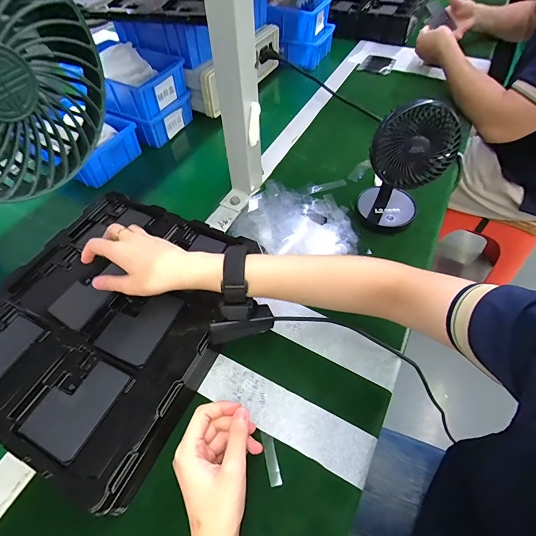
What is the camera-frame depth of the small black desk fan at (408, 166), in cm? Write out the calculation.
Edge pixels: (427, 98), (396, 231)
Real span parallel to the image plane ≈ 19.0 cm
Apparent span = √((427 − 396)² + (231 − 98)²) = 137 px
Focal length ≈ 330 px
Distance = focal length × real span / apparent span = 330 × 19.0 / 137 = 45.8 cm
